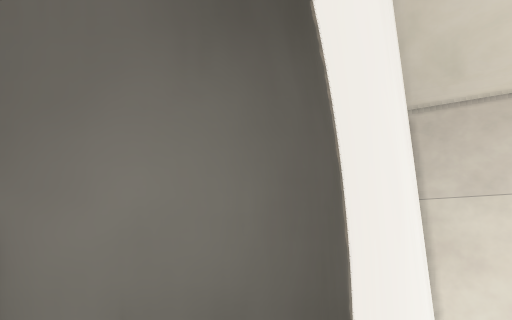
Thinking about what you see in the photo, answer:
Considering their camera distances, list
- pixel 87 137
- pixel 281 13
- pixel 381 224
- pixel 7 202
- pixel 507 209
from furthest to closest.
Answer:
pixel 507 209
pixel 281 13
pixel 87 137
pixel 7 202
pixel 381 224

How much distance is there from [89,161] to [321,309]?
35.5 cm

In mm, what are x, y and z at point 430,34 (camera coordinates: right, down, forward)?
(773, -556, 1461)

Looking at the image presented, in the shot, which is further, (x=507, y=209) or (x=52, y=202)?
(x=507, y=209)

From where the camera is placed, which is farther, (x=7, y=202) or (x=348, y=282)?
(x=348, y=282)

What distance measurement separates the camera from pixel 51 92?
129mm

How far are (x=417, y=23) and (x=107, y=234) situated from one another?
1.614 m

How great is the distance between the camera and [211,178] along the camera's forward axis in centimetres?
22.2

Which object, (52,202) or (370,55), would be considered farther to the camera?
(52,202)

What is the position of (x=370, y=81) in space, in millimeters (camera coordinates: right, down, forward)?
(15, -10, 43)

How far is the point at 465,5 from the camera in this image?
132.9 centimetres

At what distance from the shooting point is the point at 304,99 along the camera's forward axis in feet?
1.466

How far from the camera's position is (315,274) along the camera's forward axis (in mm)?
400

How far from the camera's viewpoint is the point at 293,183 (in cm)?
36.7

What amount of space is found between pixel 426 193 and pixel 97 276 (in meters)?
1.734

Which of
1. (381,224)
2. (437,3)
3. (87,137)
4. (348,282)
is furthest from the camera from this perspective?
(437,3)

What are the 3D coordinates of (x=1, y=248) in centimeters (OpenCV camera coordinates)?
(-8.3, 2.9, 10.8)

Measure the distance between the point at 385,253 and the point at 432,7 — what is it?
1.628 meters

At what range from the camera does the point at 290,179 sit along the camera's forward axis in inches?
14.18

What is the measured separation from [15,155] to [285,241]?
0.832 feet

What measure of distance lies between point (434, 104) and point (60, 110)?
79.68 inches

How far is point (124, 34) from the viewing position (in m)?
0.167

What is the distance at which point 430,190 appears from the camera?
1.613 meters
